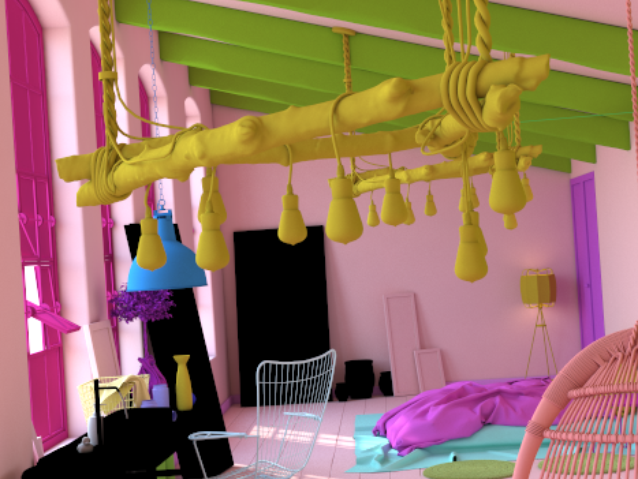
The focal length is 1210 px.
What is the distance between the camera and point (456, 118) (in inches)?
124

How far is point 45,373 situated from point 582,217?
8.34 metres

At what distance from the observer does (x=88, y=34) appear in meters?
8.82

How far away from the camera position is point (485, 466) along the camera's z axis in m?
9.88

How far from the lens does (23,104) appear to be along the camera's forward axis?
7.84 metres

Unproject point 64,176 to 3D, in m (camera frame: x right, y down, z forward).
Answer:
(-0.89, -0.22, 4.23)

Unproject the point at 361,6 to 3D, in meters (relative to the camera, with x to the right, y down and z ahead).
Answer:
(0.27, -1.49, 7.72)

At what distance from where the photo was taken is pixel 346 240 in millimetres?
3231

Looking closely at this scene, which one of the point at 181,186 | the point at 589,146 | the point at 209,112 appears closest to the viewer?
the point at 181,186

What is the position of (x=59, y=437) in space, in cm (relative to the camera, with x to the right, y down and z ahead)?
(-173, 132, 809)

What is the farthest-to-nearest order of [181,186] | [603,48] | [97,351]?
[181,186] → [97,351] → [603,48]

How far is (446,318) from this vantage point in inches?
605

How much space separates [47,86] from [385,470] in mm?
4209

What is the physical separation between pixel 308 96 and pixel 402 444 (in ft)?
14.9

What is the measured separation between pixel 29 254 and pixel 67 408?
4.56 ft

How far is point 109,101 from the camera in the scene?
13.8 feet

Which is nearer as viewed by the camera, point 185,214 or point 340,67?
point 340,67

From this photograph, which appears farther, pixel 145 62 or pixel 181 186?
pixel 181 186

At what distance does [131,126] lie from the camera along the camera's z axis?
10218 mm

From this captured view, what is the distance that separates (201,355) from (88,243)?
103 inches

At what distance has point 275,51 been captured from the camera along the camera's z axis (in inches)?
386

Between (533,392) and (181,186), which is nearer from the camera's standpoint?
(533,392)

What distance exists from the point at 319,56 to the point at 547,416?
270 inches
